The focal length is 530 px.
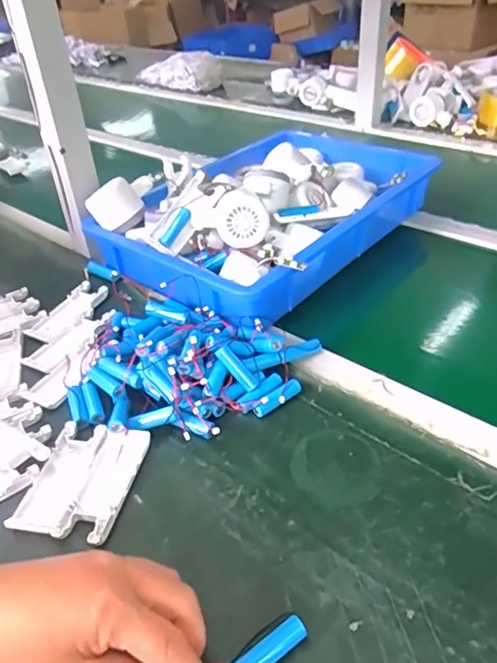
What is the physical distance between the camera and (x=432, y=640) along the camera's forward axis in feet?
1.076

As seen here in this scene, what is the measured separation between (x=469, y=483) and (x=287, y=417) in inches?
6.22

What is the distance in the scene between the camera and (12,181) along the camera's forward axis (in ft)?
3.579

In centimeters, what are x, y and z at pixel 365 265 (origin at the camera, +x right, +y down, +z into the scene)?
(15.7, -8.8, 70.8)

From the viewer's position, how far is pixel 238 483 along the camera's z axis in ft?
1.404

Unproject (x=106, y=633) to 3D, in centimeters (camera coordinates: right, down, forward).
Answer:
(-7.1, 15.1, 26.5)

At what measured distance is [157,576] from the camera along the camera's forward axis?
0.301 meters

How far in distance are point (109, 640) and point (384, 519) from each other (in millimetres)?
216

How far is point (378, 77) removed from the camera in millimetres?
1054

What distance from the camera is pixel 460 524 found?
388 millimetres

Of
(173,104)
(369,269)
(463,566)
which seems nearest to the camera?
(463,566)

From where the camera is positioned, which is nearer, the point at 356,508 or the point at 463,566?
the point at 463,566

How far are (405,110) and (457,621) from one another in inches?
39.75

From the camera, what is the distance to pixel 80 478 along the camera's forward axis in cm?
43.3

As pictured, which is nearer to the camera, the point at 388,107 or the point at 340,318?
the point at 340,318

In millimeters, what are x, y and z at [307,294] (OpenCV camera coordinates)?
(68, -42, 611)

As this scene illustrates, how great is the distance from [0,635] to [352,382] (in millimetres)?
350

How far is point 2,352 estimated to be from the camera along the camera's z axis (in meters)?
0.569

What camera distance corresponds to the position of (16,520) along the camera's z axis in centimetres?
40.2

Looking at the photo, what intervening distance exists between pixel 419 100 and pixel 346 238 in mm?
615

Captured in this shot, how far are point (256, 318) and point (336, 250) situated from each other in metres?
0.146

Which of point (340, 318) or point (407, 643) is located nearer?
point (407, 643)

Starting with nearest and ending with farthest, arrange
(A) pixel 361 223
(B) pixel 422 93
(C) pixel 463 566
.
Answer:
(C) pixel 463 566
(A) pixel 361 223
(B) pixel 422 93
